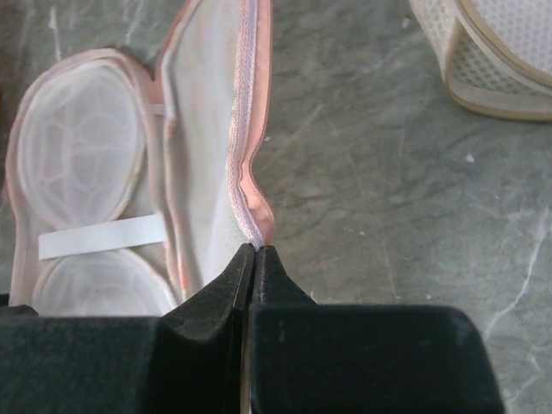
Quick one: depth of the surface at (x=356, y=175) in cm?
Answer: 24.9 centimeters
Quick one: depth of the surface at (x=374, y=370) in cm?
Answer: 3.0 centimeters
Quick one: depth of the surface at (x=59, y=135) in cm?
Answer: 34.5 centimeters
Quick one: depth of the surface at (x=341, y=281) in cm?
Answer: 25.6 centimeters
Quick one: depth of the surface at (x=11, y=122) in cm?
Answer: 39.8 centimeters
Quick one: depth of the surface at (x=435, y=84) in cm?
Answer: 22.8 centimeters
